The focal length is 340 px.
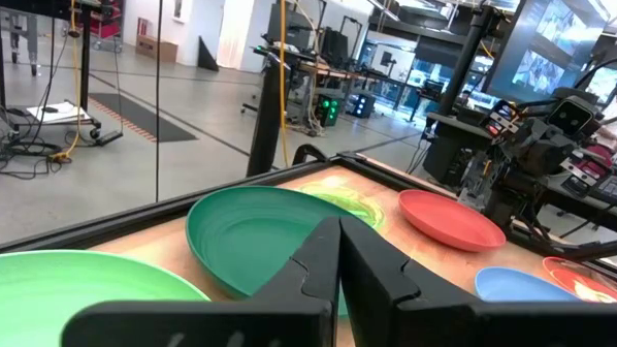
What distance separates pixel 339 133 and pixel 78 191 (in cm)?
370.4

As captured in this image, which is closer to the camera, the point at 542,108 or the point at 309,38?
the point at 542,108

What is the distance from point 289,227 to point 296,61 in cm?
449.0

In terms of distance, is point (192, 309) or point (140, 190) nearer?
point (192, 309)

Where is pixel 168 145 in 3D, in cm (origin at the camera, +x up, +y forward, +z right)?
(25.3, 297.4, -125.1)

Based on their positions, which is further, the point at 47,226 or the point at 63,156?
the point at 63,156

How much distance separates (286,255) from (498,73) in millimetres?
996

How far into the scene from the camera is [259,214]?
0.472 meters

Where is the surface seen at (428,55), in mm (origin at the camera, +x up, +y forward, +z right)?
(1885, 5354, 1917)

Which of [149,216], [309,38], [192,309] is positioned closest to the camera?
[192,309]

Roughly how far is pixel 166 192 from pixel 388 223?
77.31 inches

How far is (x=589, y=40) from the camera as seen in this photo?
4.331 feet

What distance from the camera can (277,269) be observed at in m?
0.390

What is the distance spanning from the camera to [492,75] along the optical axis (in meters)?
1.051

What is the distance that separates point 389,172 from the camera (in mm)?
843

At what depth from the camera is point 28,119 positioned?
7.819 feet

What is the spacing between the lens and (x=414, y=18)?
5.268 metres

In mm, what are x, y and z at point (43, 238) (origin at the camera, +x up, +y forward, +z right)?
(-62, 317, -256)

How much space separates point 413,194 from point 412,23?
539.1 cm

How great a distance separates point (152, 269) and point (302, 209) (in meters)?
0.247

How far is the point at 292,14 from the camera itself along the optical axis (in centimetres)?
466.6

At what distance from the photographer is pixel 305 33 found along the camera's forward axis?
4722mm

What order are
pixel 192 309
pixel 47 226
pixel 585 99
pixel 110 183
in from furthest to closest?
pixel 110 183
pixel 47 226
pixel 585 99
pixel 192 309
